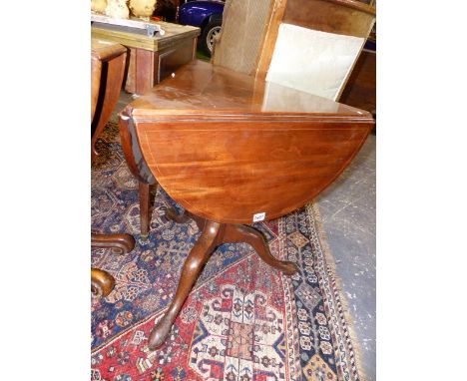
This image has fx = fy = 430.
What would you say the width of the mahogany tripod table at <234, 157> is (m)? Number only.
0.73
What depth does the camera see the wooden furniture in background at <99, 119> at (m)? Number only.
1.43
